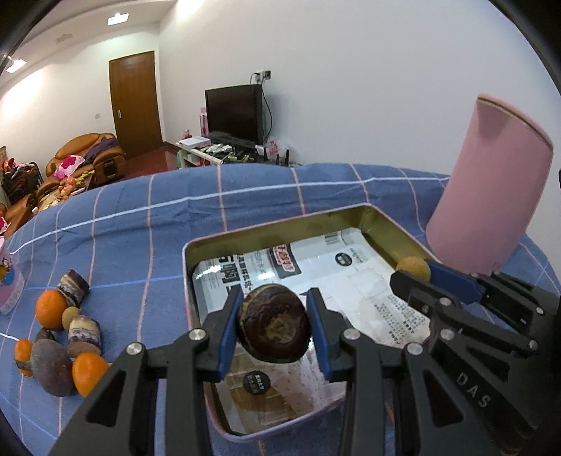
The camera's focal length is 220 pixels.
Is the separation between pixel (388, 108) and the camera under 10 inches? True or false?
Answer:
false
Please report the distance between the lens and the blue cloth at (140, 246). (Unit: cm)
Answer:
21.3
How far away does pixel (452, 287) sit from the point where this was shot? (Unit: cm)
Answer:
10.7
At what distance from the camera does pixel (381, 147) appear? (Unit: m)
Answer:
0.908
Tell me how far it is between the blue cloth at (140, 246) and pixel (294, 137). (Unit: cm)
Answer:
132.5
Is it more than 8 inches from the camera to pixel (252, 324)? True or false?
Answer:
false
